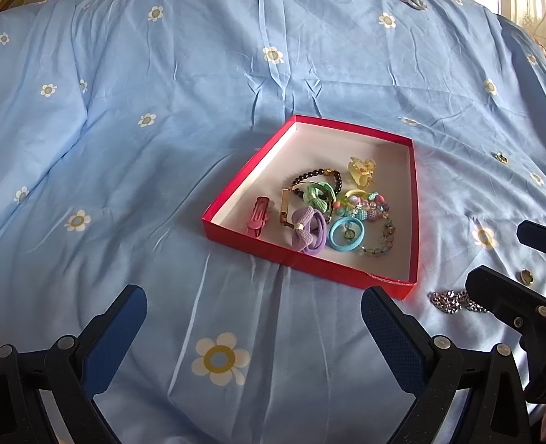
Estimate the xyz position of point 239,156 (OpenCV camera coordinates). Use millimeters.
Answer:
(-48, -96, 371)

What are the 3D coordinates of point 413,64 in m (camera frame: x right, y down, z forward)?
(0.349, -0.371, 0.469)

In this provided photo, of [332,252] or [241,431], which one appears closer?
[241,431]

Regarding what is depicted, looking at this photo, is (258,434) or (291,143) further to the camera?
(291,143)

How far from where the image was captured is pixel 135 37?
1.511 feet

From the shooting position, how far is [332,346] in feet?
0.595

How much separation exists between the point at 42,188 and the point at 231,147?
42.9cm

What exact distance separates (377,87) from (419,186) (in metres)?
0.310

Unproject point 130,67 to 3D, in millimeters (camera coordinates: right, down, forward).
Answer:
(-358, -396, 498)

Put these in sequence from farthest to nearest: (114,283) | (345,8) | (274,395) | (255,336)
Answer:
(345,8) → (114,283) → (255,336) → (274,395)

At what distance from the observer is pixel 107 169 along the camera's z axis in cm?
40.8

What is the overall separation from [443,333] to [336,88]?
50.6cm

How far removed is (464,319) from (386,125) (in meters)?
0.375

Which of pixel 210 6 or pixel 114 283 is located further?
pixel 210 6

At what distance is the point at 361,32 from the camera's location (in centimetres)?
46.5

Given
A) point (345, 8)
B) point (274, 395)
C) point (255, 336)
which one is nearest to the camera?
point (274, 395)

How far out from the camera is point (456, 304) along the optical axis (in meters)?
0.188

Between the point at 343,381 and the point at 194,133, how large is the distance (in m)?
0.474

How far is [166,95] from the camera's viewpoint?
0.519m

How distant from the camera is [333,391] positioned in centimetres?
15.5

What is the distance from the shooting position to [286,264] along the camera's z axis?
0.778 ft

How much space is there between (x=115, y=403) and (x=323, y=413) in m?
0.171

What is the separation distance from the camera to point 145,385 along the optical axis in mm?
164
